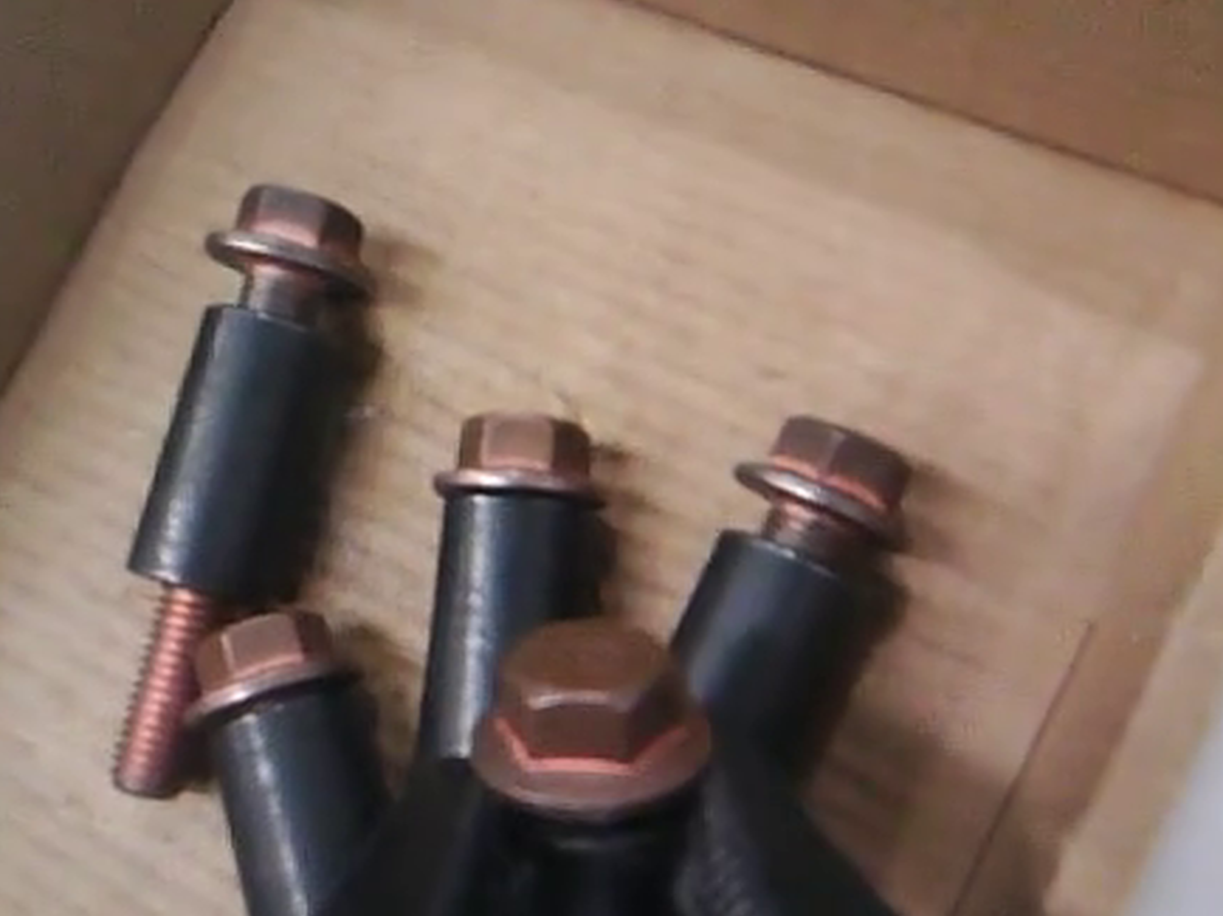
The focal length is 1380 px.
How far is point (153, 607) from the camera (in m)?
0.184
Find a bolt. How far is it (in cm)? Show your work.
Pixel: (593, 731)
Opposite edges: (497, 691), (706, 760)
Span in pixels = √((706 − 497)² + (760 − 691)²) = 220 px
Real span ≈ 1.7 cm
Distance = focal length × real span / span in pixels = 1380 × 1.7 / 220 = 10.7 cm
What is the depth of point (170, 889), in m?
0.174
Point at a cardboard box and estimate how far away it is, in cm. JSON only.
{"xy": [1018, 173], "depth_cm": 16.1}
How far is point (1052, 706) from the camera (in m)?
0.146
